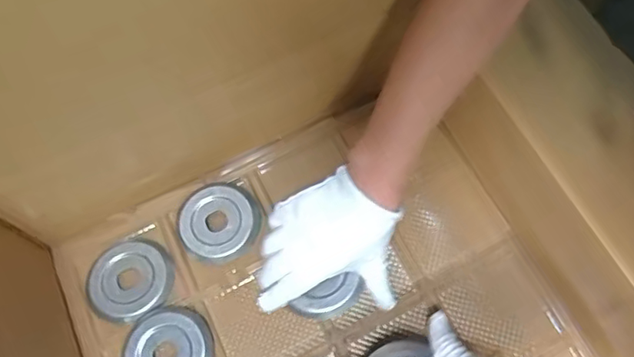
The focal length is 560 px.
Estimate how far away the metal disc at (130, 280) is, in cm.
55.6
